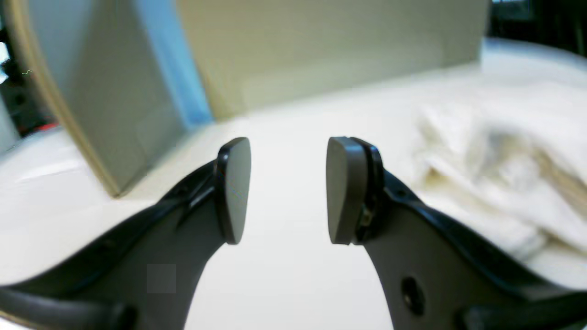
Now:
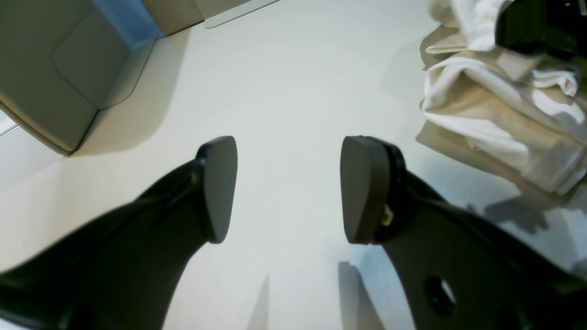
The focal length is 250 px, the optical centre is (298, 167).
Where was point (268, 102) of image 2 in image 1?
[286, 171]
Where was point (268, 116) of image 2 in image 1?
[285, 181]
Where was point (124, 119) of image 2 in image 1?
[169, 176]
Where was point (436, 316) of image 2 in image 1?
on the gripper
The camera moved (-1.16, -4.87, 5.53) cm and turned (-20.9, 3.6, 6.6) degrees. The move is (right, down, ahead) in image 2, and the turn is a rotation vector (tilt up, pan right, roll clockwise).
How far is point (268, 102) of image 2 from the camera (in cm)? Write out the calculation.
Match in image 1: (286, 171)
Lens distortion: small
Without the rotation = (286, 171) rotated by (20.9, -3.6, -6.6) degrees = (264, 79)
Shift in y = 79 - 102 = -23 px
Pixels from centre = 79 - 167 = -88 px
Depth = (focal length * move down - pixels from centre * move ahead) / shift = (250 * (-4.87) - (-88) * 5.53) / (-23) = (-1217.5 - (-486.64)) / (-23) = -730.86 / (-23) = 31.8 cm
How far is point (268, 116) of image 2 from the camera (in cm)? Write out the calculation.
Match in image 1: (285, 181)
Lens distortion: small
Without the rotation = (285, 181) rotated by (20.9, -3.6, -6.6) degrees = (264, 90)
Shift in y = 90 - 116 = -26 px
Pixels from centre = 90 - 167 = -77 px
Depth = (focal length * move down - pixels from centre * move ahead) / shift = (250 * (-4.87) - (-77) * 5.53) / (-26) = (-1217.5 - (-425.81)) / (-26) = -791.69 / (-26) = 30.4 cm
